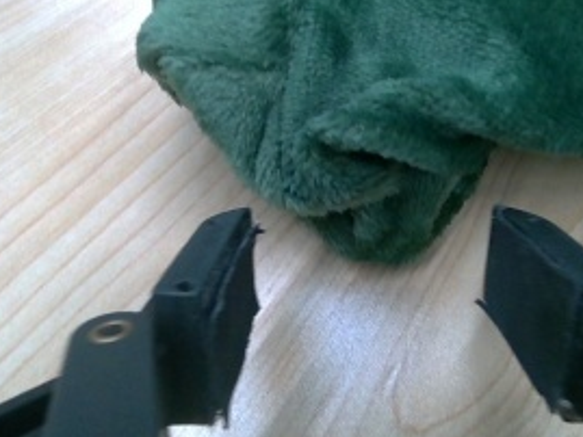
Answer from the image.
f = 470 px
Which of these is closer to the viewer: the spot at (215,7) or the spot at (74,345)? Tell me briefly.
I'd say the spot at (74,345).

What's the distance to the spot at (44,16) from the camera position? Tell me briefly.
19.5 centimeters, roughly.

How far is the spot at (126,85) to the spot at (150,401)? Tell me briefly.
Around 14.2 centimeters.

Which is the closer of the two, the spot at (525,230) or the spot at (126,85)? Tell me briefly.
Should be the spot at (525,230).

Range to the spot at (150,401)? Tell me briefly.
Its depth is about 5.6 centimeters.

